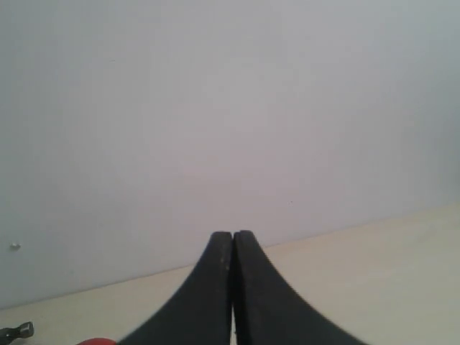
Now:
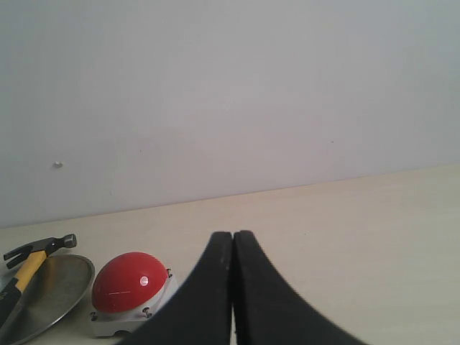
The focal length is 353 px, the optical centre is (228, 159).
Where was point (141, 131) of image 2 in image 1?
[102, 205]
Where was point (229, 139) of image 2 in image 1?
[191, 205]
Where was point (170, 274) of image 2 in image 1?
out of view
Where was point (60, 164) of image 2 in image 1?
[18, 245]
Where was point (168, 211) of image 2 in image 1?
[133, 286]
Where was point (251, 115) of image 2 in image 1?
[211, 181]
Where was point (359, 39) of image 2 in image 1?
[302, 107]
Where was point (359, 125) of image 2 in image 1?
[313, 183]
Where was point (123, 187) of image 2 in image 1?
[85, 265]
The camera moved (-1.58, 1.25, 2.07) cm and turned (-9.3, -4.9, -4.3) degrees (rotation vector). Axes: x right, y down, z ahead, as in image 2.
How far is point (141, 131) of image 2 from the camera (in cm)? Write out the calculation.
Same point in image 1: (102, 205)
Lens distortion: small
Corrected for the turn = (102, 205) rotated by (9.3, 4.9, 4.3) degrees = (135, 139)
Shift in y = 139 − 131 = 8 px, too small to triangulate
Depth ≈ 67.6 cm
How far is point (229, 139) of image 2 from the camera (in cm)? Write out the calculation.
Same point in image 1: (191, 205)
Lens distortion: small
Corrected for the turn = (191, 205) rotated by (9.3, 4.9, 4.3) degrees = (220, 146)
Shift in x = 220 − 229 = -9 px, too small to triangulate
Depth ≈ 67.0 cm
